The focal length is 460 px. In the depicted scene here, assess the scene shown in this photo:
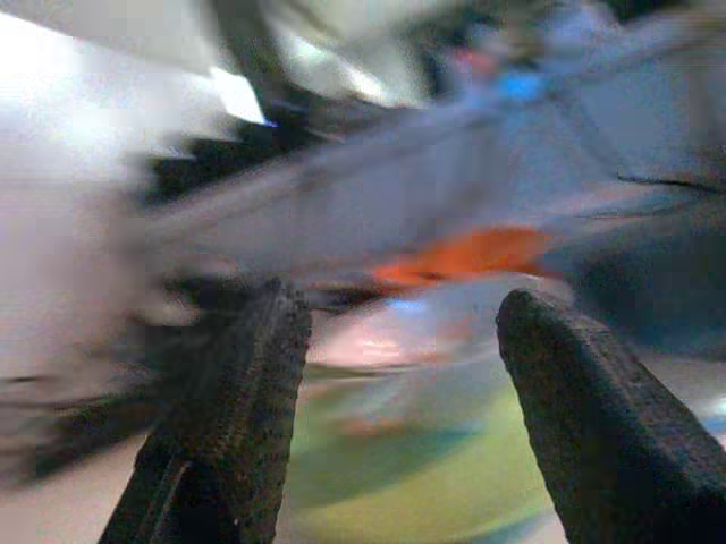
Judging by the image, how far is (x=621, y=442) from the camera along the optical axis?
6.1cm

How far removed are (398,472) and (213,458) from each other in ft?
0.573

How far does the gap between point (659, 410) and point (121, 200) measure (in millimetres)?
924

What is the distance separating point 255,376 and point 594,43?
640mm

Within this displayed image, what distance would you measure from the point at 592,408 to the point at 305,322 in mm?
59

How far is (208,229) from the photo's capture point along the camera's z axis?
76.2 cm

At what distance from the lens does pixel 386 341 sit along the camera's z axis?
0.300 meters

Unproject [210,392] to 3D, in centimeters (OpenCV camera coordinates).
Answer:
(-2.2, 1.8, 6.7)

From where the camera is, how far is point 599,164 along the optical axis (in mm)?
601

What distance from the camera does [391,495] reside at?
0.686 feet

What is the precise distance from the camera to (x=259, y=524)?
0.224 feet

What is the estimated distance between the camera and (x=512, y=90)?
0.593 metres

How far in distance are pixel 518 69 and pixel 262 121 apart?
0.408 meters

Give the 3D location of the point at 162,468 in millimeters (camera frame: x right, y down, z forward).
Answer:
(-26, 26, 59)

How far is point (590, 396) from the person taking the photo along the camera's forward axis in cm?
6.7

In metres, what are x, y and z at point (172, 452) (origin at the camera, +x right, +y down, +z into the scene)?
(-0.025, 0.024, 0.061)

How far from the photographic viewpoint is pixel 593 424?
0.066m
